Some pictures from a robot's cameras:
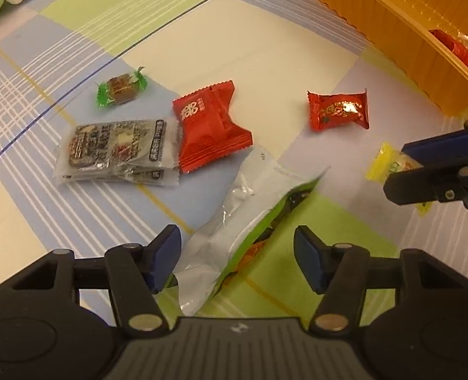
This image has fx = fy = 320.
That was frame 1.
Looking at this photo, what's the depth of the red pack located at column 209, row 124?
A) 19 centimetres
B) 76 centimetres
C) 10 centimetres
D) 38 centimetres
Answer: A)
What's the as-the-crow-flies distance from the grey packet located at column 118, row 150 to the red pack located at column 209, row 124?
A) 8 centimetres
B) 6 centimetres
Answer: B)
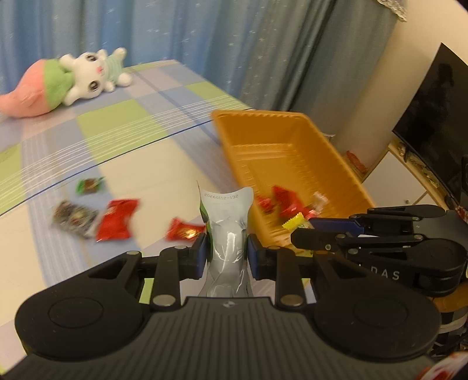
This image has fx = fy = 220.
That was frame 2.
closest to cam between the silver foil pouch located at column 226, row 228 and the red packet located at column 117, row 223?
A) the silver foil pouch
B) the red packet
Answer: A)
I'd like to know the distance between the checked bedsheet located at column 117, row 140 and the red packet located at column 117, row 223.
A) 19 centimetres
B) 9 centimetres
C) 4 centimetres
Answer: A)
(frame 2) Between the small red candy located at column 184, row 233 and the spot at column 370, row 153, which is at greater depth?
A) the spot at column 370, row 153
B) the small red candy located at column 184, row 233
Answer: A)
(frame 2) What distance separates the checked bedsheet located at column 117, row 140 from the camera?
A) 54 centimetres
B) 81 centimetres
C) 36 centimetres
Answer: C)
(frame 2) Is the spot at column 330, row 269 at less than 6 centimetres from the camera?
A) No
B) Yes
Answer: A)
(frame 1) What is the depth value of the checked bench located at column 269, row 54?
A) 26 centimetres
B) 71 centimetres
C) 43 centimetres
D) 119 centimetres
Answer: A)
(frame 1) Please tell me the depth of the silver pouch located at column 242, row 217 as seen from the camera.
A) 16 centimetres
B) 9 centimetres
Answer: A)
